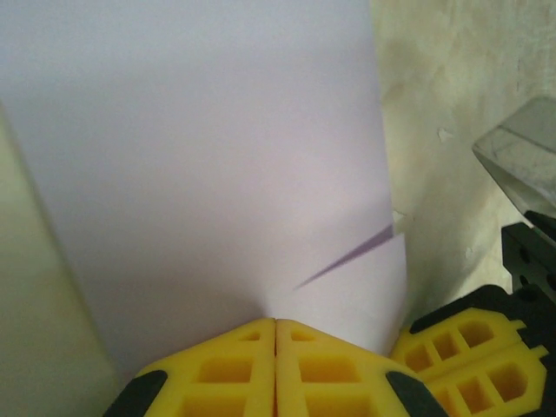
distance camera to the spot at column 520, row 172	8.7 cm.
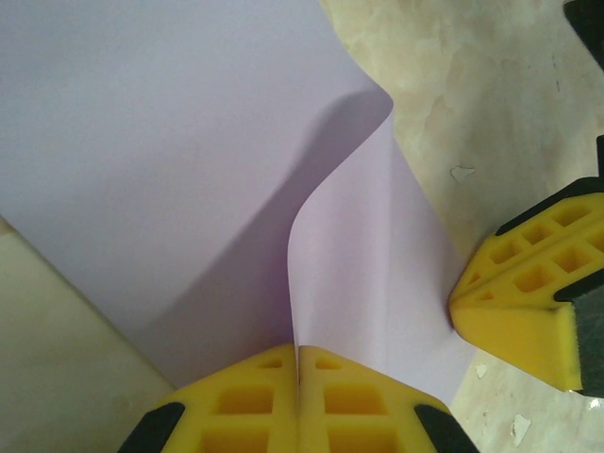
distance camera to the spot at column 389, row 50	12.6 cm.
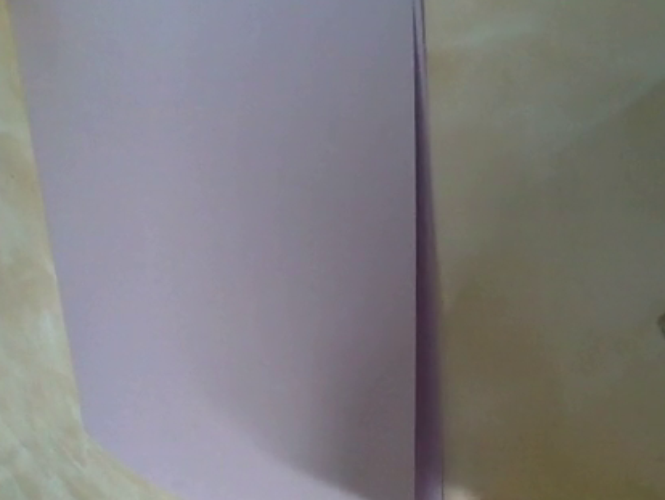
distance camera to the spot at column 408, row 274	8.4 cm.
